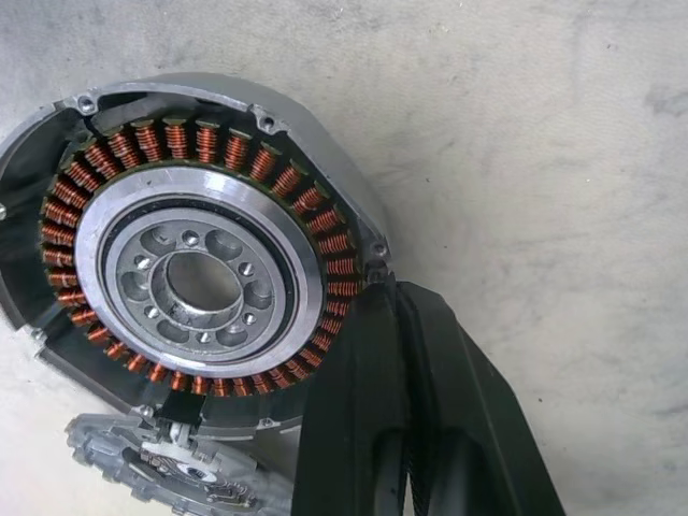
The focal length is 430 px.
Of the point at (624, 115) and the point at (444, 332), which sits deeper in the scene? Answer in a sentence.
As for the point at (624, 115) and the point at (444, 332), the farther away is the point at (624, 115).
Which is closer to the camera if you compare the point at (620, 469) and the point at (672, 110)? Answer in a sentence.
Looking at the point at (620, 469) and the point at (672, 110), what sits nearer the lens is the point at (672, 110).
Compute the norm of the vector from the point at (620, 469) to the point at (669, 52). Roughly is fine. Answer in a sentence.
Measured point to point, the point at (620, 469) and the point at (669, 52) are 12 centimetres apart.
